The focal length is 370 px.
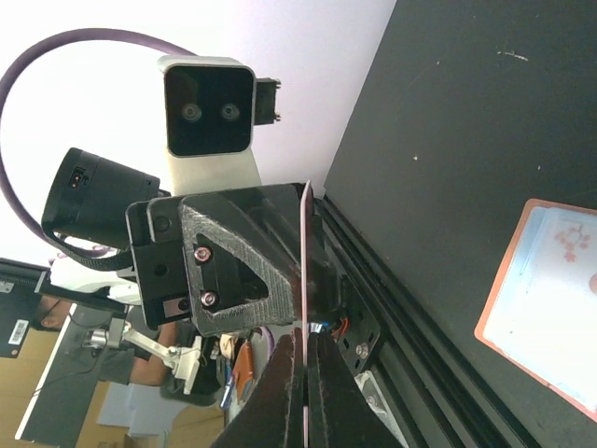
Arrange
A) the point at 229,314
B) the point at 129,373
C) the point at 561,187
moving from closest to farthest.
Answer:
1. the point at 229,314
2. the point at 561,187
3. the point at 129,373

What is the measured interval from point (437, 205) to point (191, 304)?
0.257 metres

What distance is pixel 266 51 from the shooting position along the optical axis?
625 mm

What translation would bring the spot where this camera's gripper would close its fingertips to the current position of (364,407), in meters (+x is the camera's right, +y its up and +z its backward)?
(0.009, 0.004, 0.037)

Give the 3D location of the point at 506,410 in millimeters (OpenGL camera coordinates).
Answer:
(136, -118, -231)

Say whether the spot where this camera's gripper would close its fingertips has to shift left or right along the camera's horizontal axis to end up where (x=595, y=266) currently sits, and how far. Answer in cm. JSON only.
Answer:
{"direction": "right", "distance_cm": 16.1}

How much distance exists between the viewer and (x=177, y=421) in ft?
11.298

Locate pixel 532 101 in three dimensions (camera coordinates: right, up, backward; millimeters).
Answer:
(180, 94, -274)

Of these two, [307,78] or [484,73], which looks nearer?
[484,73]

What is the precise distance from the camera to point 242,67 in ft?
0.544

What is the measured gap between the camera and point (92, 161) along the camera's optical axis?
0.771 feet

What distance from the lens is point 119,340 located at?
0.889m

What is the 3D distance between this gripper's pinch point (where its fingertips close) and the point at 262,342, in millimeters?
680

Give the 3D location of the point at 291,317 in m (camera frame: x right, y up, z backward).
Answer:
(-0.001, -0.031, -0.122)

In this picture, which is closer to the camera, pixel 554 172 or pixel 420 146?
pixel 554 172

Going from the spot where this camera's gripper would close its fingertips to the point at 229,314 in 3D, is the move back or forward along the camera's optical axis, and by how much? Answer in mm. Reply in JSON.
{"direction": "forward", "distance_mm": 62}

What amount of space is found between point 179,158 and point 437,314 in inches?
9.82

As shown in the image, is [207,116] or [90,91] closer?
[207,116]

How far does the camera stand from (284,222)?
15.3cm

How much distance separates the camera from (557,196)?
23.5 centimetres

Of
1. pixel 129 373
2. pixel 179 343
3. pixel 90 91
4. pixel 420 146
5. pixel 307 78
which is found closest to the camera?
pixel 420 146

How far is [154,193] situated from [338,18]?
53.2cm

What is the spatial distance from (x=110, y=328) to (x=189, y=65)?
2.901ft

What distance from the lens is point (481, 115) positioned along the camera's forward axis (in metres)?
0.322

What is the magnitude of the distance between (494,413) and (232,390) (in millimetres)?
707

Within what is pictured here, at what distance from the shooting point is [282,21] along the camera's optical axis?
2.005 ft

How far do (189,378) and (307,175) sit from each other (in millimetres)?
1006
